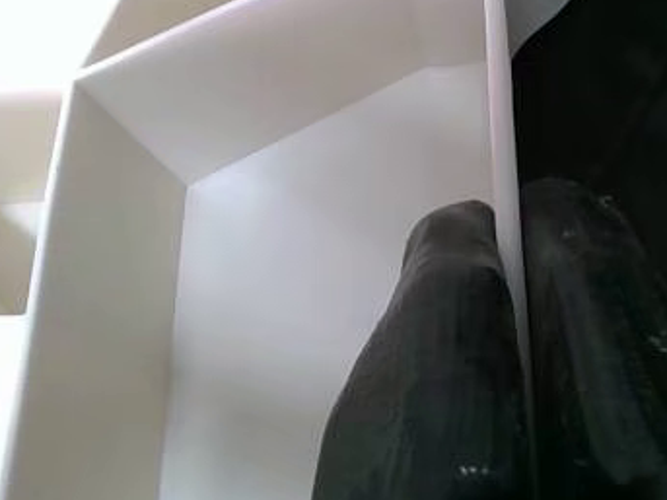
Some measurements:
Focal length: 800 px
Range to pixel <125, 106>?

135 mm.

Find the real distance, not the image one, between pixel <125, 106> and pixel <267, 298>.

40 mm.

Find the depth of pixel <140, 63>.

127 mm.

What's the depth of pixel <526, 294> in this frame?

76 mm.

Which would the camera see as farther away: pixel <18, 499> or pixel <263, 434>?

Pixel <263, 434>.

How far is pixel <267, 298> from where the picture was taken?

139 mm.

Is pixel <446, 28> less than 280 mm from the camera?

Yes.

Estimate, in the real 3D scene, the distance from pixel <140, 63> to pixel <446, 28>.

50 mm.

